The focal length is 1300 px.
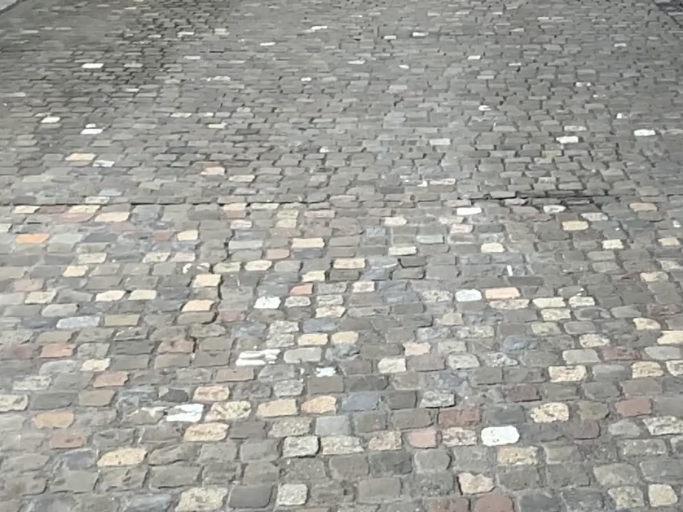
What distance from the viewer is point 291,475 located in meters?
2.92

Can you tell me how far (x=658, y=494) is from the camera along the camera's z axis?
271 cm

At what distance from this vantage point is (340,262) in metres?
4.14

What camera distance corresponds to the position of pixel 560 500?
8.95 ft

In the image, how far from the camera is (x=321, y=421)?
125 inches

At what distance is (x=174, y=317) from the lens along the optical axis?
380cm

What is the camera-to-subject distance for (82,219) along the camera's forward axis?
4649 mm

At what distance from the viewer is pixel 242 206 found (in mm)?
4680

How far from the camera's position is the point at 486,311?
3716mm
